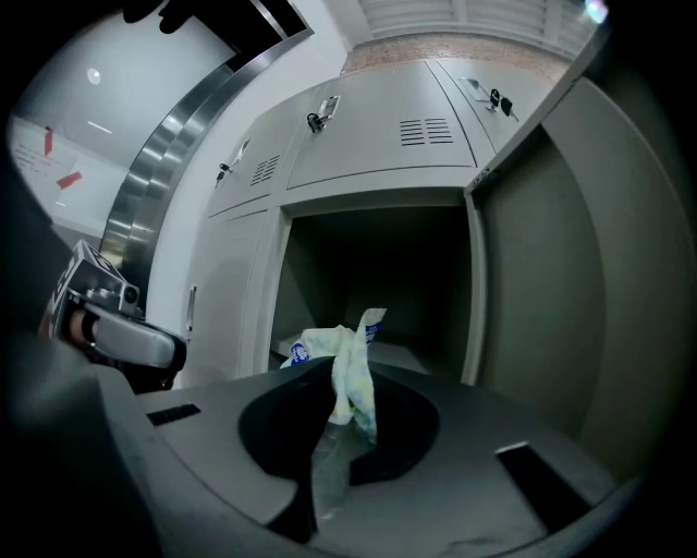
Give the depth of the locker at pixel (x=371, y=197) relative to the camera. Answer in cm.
18.5
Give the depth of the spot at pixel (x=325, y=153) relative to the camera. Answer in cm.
21.8
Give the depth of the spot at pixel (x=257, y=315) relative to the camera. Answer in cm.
20.8
